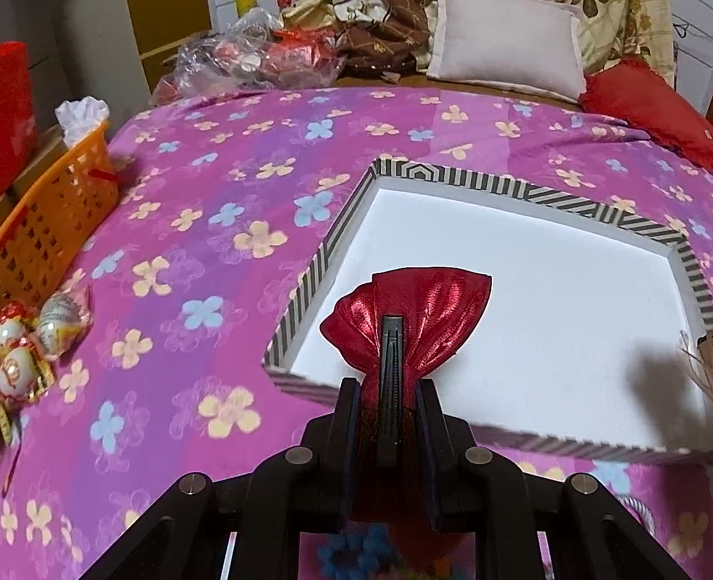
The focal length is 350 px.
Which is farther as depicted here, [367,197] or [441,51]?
[441,51]

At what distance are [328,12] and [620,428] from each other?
100.8 centimetres

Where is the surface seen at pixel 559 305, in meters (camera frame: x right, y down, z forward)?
(0.154, 0.010, 0.235)

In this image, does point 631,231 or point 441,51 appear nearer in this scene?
point 631,231

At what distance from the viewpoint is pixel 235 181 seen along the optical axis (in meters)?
0.386

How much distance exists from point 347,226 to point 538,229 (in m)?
0.174

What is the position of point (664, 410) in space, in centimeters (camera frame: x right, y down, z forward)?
(22.0, 8.4, 16.7)

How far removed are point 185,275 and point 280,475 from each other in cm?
26.3

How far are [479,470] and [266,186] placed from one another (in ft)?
1.194

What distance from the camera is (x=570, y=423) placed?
0.177 m

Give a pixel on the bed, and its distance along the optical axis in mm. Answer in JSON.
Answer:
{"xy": [191, 231], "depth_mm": 333}

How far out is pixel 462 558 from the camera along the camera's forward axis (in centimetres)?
13.7

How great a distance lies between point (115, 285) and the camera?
11.34 inches

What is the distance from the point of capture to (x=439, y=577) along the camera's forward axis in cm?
12.9

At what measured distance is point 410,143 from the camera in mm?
411

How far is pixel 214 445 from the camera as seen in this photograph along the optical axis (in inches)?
7.58

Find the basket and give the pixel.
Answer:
(43,231)

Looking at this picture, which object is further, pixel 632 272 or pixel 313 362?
pixel 632 272

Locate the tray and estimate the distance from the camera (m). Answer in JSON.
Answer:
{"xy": [327, 255], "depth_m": 0.250}

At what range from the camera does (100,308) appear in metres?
0.273
